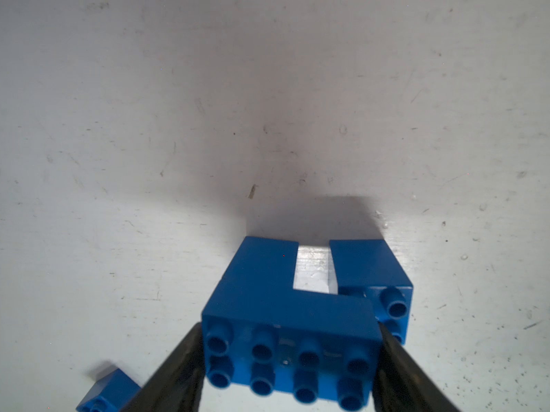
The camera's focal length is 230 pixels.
The camera is separated from the oblong blue brick at (289, 343) by 3.1 in.
Point (184, 243) has a depth from the camera of 5.7 in.
Checking point (507, 399) against point (43, 326), the farther from the camera turns out to be point (43, 326).
